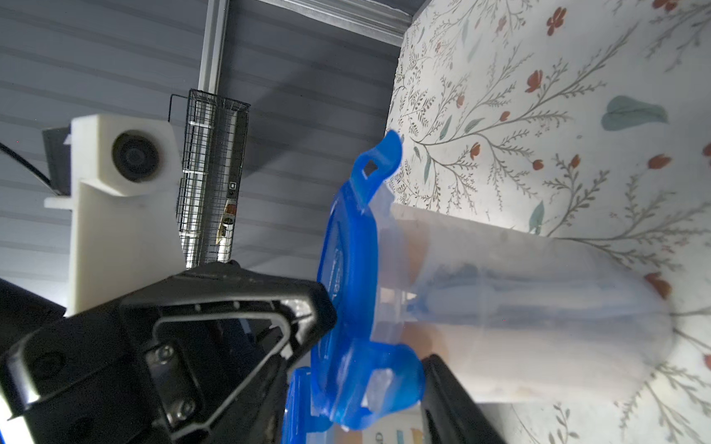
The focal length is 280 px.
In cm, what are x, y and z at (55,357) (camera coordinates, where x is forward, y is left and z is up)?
(9.2, 9.7, -4.1)

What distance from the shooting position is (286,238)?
2.158 ft

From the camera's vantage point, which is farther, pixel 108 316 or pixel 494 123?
pixel 494 123

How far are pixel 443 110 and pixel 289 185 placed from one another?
391 mm

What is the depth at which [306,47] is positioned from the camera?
23.08 inches

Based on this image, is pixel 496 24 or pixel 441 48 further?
pixel 441 48

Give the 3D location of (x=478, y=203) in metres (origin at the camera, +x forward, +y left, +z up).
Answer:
(0.262, -0.115, 0.017)

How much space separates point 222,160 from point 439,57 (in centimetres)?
45.4

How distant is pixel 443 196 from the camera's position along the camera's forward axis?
1.070ft

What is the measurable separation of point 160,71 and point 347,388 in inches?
26.62

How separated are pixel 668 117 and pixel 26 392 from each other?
0.891ft

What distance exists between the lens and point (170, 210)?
0.462 feet

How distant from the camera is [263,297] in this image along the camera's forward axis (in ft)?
0.322

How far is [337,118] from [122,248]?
55.6 centimetres

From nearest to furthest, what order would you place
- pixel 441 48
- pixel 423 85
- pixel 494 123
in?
pixel 494 123 → pixel 441 48 → pixel 423 85

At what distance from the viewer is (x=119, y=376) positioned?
0.335 feet

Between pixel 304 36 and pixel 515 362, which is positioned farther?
pixel 304 36

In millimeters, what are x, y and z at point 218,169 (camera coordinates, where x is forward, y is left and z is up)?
(587, 289, 103)

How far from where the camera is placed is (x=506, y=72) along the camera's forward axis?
246 millimetres

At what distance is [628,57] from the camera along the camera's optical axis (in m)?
0.152

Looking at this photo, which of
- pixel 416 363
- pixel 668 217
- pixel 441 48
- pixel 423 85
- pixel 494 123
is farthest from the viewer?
pixel 423 85

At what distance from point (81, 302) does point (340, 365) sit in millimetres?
111

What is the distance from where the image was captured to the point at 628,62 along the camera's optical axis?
151 millimetres
